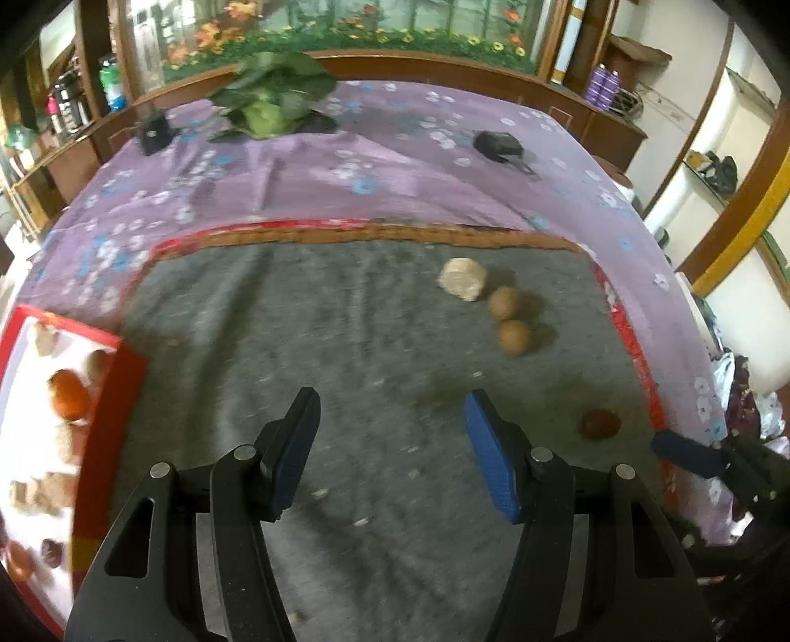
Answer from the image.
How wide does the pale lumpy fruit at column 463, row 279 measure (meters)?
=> Around 0.029 meters.
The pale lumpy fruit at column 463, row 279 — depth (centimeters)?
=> Around 18.2 centimeters.
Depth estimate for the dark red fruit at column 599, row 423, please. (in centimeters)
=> Around 14.1 centimeters.
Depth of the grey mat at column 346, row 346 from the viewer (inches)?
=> Around 6.7 inches.
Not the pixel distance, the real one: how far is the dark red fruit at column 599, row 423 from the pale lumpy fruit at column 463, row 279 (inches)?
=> Around 4.8 inches.
